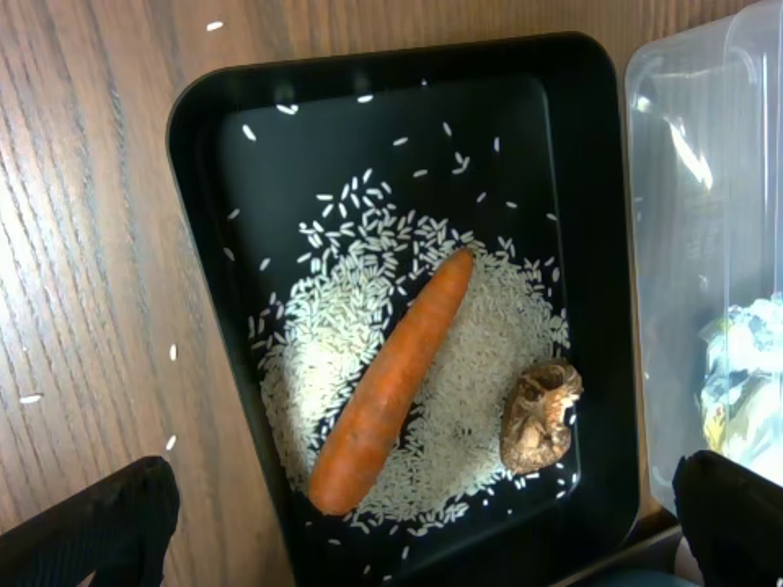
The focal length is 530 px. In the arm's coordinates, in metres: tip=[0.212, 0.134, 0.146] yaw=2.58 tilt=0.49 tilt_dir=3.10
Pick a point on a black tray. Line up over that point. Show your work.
Black tray: pixel (524, 90)
Spot straight below the gripper: (277, 302)
Gap right in the picture ≈ 0.121 m
Gap up in the picture ≈ 0.096 m
Picture right, in the arm's axes = (cos(yaw), sin(yaw)) = (cos(2.58), sin(2.58)) = (-0.846, 0.533)
Picture up, in the arm's axes = (-sin(yaw), cos(yaw)) = (-0.533, -0.846)
Move = gap right × picture right + gap up × picture up = 0.121 × (-0.846, 0.533) + 0.096 × (-0.533, -0.846) = (-0.154, -0.017) m
New position = tip + move = (0.212, 0.134) + (-0.154, -0.017) = (0.058, 0.117) m
Length of the move = √((-0.154)² + (-0.017)²) = 0.155 m
Lined up before moving (within 0.02 m)? 0.155 ≥ 0.02, so no
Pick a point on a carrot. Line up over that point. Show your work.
Carrot: pixel (353, 455)
Spot straight below the gripper: (277, 302)
Gap right in the picture ≈ 0.025 m
Gap up in the picture ≈ -0.067 m
Picture right, in the arm's axes = (cos(yaw), sin(yaw)) = (cos(2.58), sin(2.58)) = (-0.846, 0.533)
Picture up, in the arm's axes = (-sin(yaw), cos(yaw)) = (-0.533, -0.846)
Move = gap right × picture right + gap up × picture up = 0.025 × (-0.846, 0.533) + (-0.067) × (-0.533, -0.846) = (0.015, 0.070) m
New position = tip + move = (0.212, 0.134) + (0.015, 0.070) = (0.227, 0.204) m
Length of the move = √(0.015² + 0.070²) = 0.072 m
Lined up before moving (within 0.02 m)? 0.072 ≥ 0.02, so no
